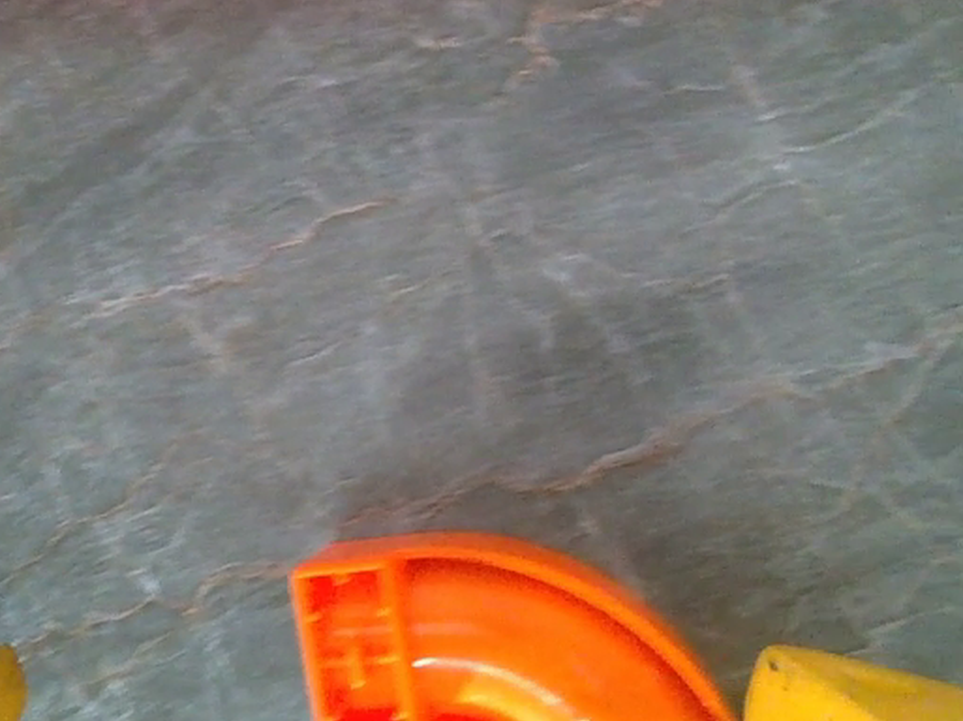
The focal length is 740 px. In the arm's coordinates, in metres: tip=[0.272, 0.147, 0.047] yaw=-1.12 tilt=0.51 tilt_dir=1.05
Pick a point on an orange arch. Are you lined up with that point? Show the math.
Orange arch: pixel (528, 686)
Going straight down, the gripper lands at: (421, 639)
Error right in the image ≈ 0.016 m
Error up in the image ≈ -0.007 m
Image right, in the arm's axes = (cos(yaw), sin(yaw)) = (cos(-1.12), sin(-1.12)) = (0.436, -0.900)
Image up, in the arm's axes = (-sin(yaw), cos(yaw)) = (0.900, 0.436)
Move = error right × image right + error up × image up = 0.016 × (0.436, -0.900) + (-0.007) × (0.900, 0.436) = (0.001, -0.017) m
New position = tip + move = (0.272, 0.147) + (0.001, -0.017) = (0.273, 0.130) m
Length of the move = √(0.001² + (-0.017)²) = 0.017 m
Lined up (within 0.02 m)? 0.017 < 0.02, so yes
